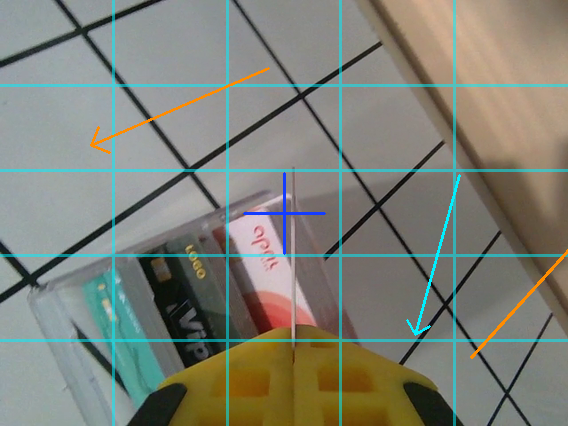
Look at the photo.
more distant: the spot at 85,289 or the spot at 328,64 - the spot at 328,64
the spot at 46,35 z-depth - 193 millimetres
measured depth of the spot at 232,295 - 154 millimetres
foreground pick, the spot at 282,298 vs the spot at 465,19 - the spot at 282,298
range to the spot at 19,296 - 172 millimetres
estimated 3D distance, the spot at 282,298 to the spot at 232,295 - 22 millimetres
